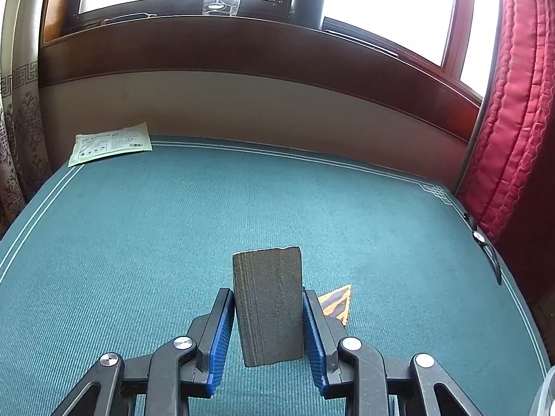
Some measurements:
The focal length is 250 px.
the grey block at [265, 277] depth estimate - 0.103 metres.
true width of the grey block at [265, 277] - 0.029 metres.
